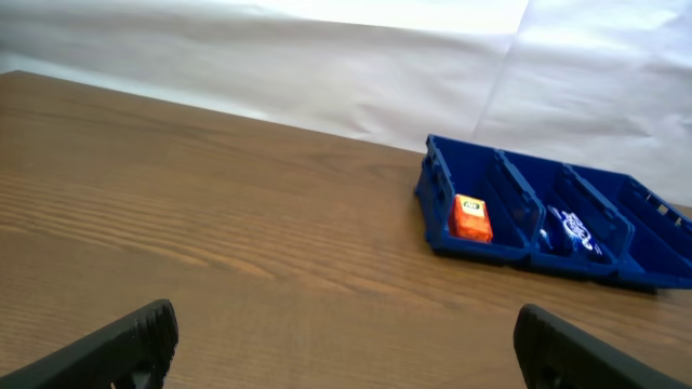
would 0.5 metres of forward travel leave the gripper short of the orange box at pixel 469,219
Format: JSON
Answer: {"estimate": false}
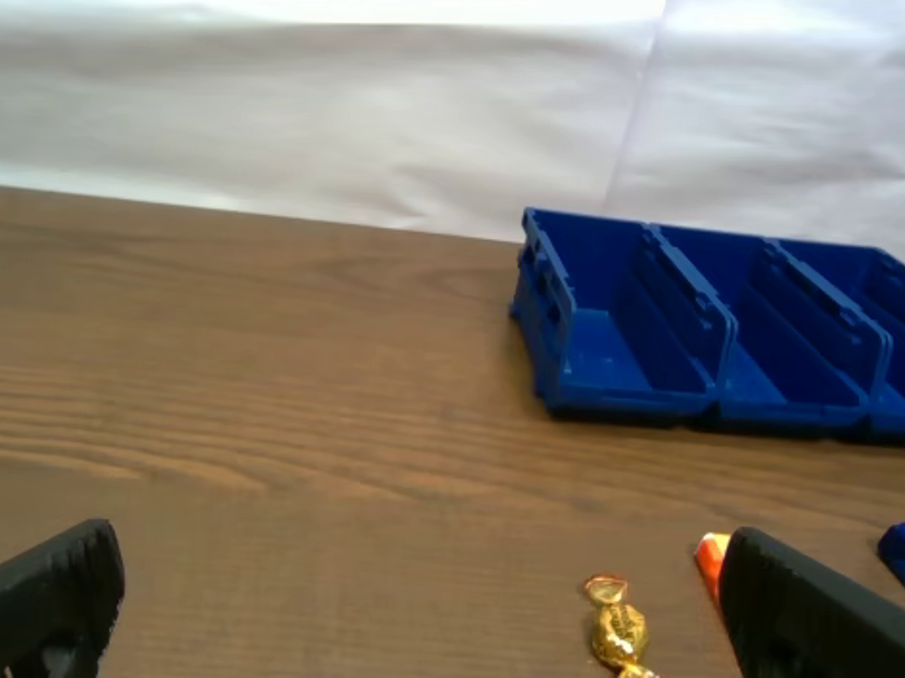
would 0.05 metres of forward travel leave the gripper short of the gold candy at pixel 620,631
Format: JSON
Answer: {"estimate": true}
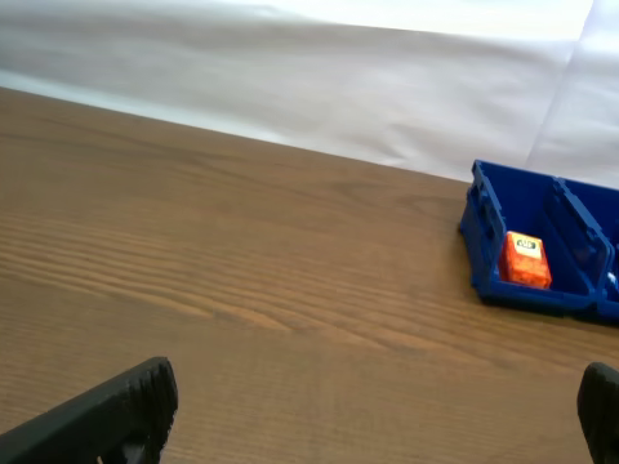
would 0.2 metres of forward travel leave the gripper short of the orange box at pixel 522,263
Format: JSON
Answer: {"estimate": true}
